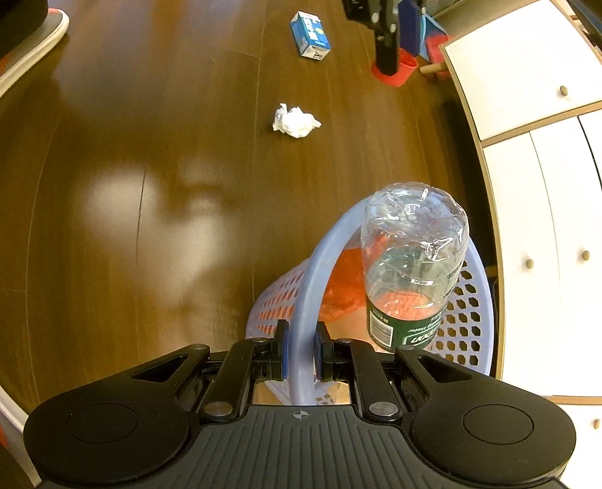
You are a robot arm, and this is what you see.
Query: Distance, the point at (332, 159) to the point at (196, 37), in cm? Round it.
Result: 33 cm
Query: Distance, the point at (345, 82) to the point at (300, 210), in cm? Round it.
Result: 33 cm
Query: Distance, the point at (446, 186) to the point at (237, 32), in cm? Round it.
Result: 61 cm
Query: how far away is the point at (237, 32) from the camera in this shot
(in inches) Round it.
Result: 14 in
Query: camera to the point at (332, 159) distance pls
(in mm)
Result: 441 mm
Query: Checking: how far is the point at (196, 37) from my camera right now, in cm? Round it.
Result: 33 cm
